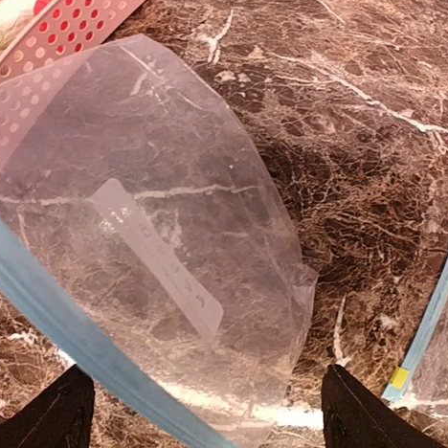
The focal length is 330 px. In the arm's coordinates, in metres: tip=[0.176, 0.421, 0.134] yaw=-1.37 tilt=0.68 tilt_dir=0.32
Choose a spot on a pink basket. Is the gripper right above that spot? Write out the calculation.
Pink basket: pixel (78, 21)
Where the gripper would land: (225, 336)
Gap right in the picture ≈ -0.114 m
Gap up in the picture ≈ 0.242 m
Picture right, in the arm's axes = (cos(yaw), sin(yaw)) = (cos(-1.37), sin(-1.37)) = (0.199, -0.980)
Picture up, in the arm's axes = (-sin(yaw), cos(yaw)) = (0.980, 0.199)
Move = gap right × picture right + gap up × picture up = -0.114 × (0.199, -0.980) + 0.242 × (0.980, 0.199) = (0.214, 0.160) m
Target = tip + move = (0.176, 0.421) + (0.214, 0.160) = (0.390, 0.581) m
Length of the move = √(0.214² + 0.160²) = 0.267 m
Lined up (within 0.02 m)? 0.267 ≥ 0.02, so no
